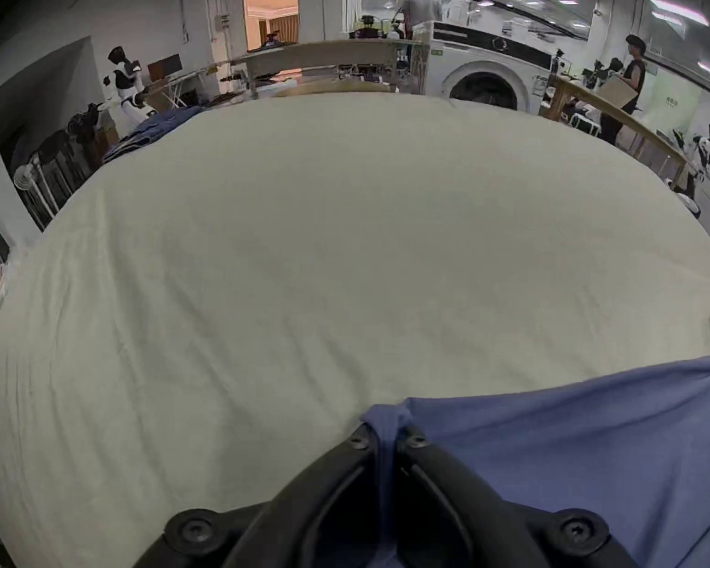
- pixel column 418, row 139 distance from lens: 341mm
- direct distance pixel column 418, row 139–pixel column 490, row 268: 260mm
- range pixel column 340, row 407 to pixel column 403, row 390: 33mm
